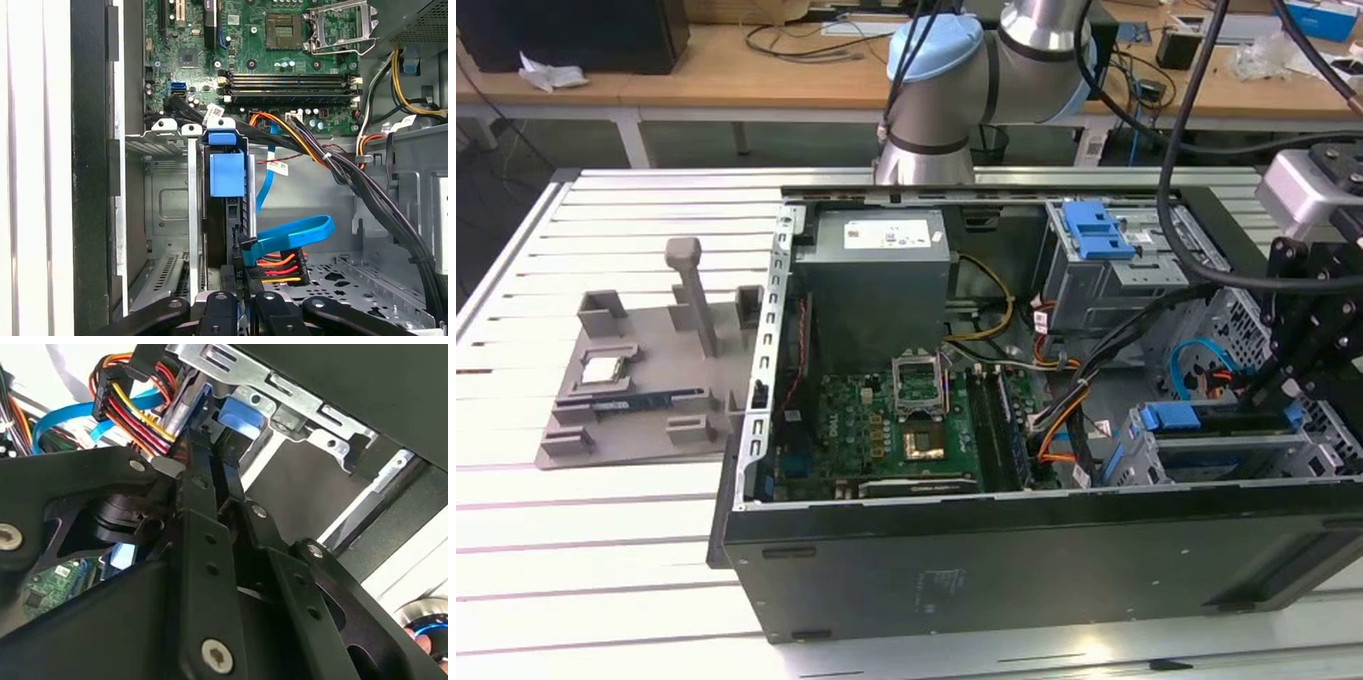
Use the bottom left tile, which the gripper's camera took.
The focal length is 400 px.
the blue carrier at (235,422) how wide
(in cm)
1.1cm

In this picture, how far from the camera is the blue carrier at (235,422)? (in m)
0.152m

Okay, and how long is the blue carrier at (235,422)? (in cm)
1.8cm

